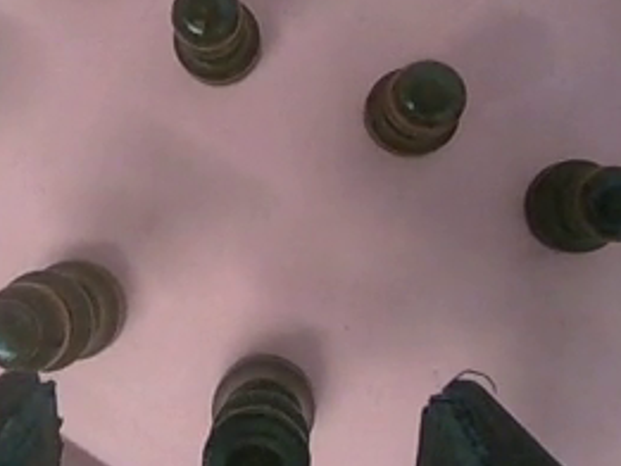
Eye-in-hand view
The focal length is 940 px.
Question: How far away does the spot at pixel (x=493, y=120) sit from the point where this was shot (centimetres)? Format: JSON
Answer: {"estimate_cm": 16.7}

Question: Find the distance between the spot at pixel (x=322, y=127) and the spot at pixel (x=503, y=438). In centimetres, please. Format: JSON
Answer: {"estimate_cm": 9.3}

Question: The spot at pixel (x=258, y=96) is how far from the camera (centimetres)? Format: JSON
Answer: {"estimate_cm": 16.6}

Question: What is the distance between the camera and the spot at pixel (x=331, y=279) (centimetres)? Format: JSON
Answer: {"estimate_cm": 16.6}

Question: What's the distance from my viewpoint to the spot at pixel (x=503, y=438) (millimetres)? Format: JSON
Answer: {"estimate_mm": 81}

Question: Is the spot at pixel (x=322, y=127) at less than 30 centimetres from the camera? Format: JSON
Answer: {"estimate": true}

